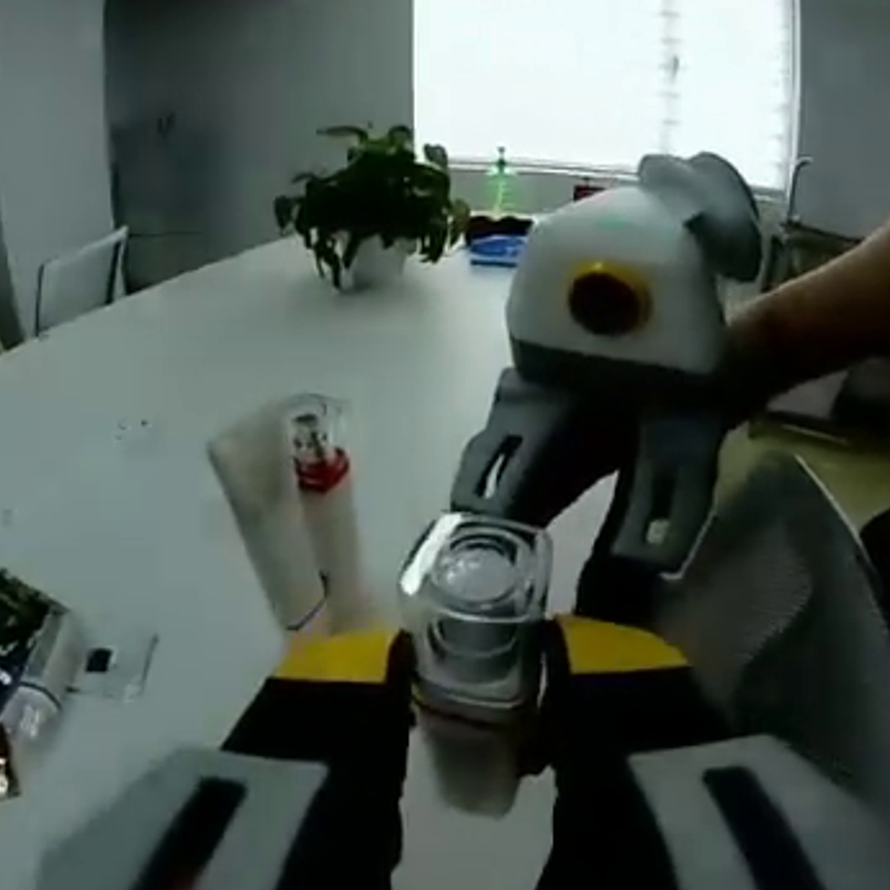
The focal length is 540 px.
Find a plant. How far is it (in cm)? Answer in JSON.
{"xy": [374, 204], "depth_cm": 97.7}
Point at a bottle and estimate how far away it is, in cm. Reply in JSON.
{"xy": [474, 623], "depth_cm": 10.4}
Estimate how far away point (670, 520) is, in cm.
15.3
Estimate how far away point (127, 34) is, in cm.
274.2
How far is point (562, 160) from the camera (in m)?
2.343
